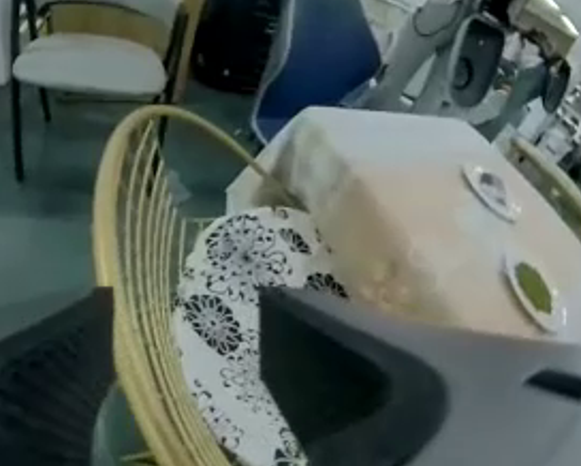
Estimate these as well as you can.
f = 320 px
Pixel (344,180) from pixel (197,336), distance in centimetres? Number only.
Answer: 29.7
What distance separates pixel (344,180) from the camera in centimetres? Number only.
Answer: 49.0
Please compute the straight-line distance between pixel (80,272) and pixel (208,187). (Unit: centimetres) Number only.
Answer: 61.4
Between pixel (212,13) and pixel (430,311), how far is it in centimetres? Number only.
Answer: 173.6
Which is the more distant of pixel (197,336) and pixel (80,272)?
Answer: pixel (80,272)
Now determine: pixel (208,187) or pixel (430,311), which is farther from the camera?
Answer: pixel (208,187)
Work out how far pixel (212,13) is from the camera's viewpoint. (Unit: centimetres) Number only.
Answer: 144.7
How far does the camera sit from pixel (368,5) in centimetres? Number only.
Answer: 213.2
